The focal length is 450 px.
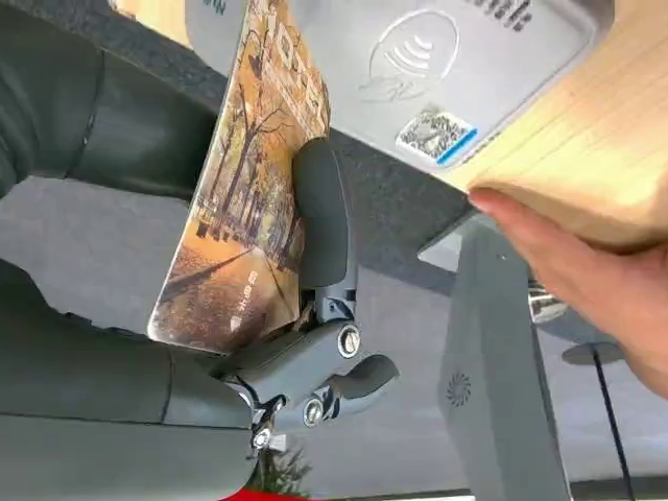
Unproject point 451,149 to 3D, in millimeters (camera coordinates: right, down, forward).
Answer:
(48, -41, 188)

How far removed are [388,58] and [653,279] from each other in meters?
0.22

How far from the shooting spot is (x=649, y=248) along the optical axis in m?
0.29

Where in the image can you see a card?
(252, 198)

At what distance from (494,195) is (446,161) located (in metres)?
0.07

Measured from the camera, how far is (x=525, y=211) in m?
0.26

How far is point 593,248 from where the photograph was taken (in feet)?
0.96

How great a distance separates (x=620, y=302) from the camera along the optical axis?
28.4 centimetres

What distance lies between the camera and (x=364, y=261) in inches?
70.31

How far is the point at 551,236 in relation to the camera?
267mm

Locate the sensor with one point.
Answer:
(445,63)

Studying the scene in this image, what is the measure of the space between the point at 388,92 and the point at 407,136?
2.3 centimetres

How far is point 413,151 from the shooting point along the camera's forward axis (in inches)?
7.49

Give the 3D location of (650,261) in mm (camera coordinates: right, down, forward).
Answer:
(186, 7, 277)

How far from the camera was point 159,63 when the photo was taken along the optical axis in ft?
3.39

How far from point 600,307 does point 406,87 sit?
0.21 meters
